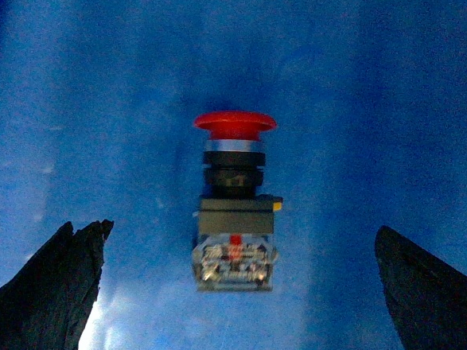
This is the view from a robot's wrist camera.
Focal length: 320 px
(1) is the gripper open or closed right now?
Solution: it's open, with its two fingers well apart.
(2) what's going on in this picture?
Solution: a push-button switch with a red mushroom-shaped cap is lying on a blue surface, with a dark gripper finger on either side of the view.
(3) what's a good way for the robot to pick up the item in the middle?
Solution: grip it gently around its body from both sides and avoid pushing on the cap.
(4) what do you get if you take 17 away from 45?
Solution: 28
